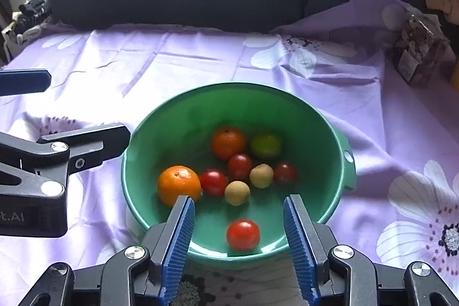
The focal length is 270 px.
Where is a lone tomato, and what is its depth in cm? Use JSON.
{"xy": [243, 234], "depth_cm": 23.3}
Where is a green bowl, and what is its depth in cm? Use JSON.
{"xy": [334, 134], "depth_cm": 24.5}
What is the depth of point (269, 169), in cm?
28.5
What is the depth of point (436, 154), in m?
0.34
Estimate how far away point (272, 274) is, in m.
0.23
